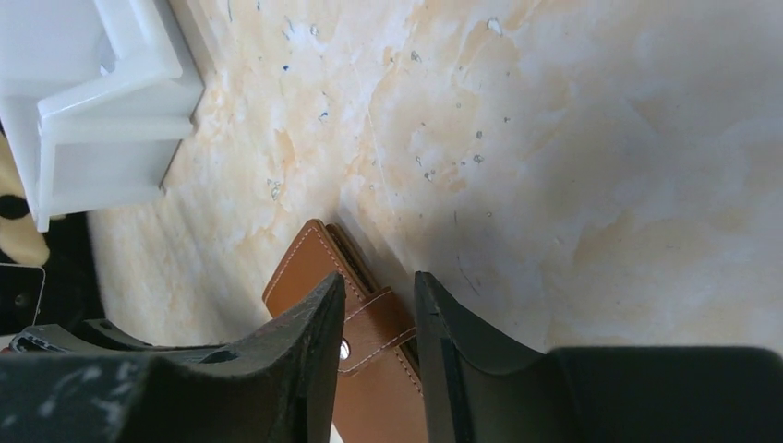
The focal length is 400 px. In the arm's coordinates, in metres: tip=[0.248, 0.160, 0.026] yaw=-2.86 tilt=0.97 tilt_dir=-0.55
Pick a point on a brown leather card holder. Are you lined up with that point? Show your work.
Brown leather card holder: pixel (379, 401)
Spot straight below the gripper: (407, 269)
Offset right in the image ≈ -0.005 m
Offset up in the image ≈ -0.056 m
Image right, in the arm's axes = (cos(yaw), sin(yaw)) = (cos(-2.86), sin(-2.86)) = (-0.961, -0.278)
Image up, in the arm's axes = (-sin(yaw), cos(yaw)) = (0.278, -0.961)
Move = offset right × image right + offset up × image up = -0.005 × (-0.961, -0.278) + (-0.056) × (0.278, -0.961) = (-0.011, 0.055) m
Goal = tip + move = (0.248, 0.160) + (-0.011, 0.055) = (0.237, 0.215) m
Length of the move = √((-0.011)² + 0.055²) = 0.056 m
Lined up (within 0.02 m)? 0.056 ≥ 0.02, so no
